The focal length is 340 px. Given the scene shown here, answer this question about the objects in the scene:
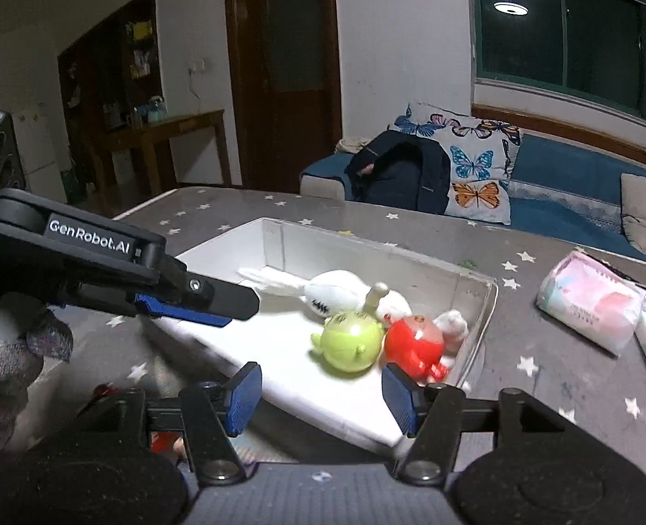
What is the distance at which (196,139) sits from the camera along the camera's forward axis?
262.0 cm

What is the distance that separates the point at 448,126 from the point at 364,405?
1.59 m

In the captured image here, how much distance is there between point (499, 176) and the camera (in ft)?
4.68

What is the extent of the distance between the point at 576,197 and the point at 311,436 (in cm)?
184.5

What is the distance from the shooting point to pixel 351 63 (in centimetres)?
184.2

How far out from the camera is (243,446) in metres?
0.22

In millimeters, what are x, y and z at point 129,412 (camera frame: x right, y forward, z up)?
(-48, 68, -36)

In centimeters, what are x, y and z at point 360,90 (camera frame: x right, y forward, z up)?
(22.8, 190.1, 105.3)

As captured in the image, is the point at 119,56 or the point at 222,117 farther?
the point at 119,56

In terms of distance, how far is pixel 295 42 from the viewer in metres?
2.10

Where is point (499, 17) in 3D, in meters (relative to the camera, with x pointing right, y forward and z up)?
(1.242, 1.732, 1.773)

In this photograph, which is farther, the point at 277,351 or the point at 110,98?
the point at 110,98

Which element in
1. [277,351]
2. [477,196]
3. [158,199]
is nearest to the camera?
[277,351]

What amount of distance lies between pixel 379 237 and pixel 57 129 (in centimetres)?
461.9

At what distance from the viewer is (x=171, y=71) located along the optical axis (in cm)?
240.3

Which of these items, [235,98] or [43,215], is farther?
[235,98]

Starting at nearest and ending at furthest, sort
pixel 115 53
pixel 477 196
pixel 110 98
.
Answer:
pixel 477 196 → pixel 115 53 → pixel 110 98

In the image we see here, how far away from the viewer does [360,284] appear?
12.65 inches

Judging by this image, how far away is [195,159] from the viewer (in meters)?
2.73

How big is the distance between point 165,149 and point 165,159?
10.1cm

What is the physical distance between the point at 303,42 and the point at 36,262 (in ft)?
8.24

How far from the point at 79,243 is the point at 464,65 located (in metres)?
2.04

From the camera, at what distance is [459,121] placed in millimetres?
1523
